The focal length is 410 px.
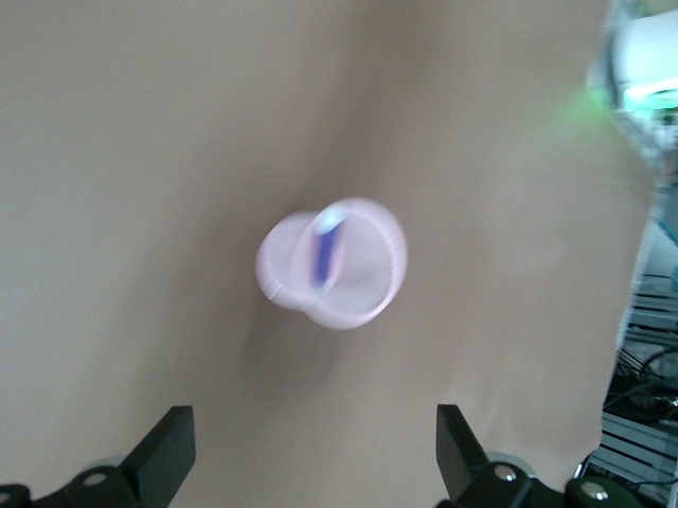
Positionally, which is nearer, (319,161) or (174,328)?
(174,328)

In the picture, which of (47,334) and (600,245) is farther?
(600,245)

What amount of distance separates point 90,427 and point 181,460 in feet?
0.735

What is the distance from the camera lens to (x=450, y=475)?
13.0 cm

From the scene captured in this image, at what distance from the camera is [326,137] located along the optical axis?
39.3 cm

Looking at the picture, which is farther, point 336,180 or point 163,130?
point 336,180

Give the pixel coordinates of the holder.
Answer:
[337,264]

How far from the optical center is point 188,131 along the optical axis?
1.091ft

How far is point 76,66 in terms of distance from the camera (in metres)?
0.294

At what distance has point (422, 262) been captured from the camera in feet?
1.501

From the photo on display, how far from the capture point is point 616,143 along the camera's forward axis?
2.087 feet

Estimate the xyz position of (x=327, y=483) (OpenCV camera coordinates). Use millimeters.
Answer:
(-14, 226, 410)

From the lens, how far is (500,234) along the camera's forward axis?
0.517 m

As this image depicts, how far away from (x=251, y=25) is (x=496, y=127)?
311 millimetres

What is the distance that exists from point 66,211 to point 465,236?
39.7 centimetres

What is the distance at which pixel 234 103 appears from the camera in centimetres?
34.9

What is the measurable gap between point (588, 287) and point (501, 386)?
224 mm

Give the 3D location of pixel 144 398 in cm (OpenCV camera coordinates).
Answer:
(-15.8, 11.2, 32.5)
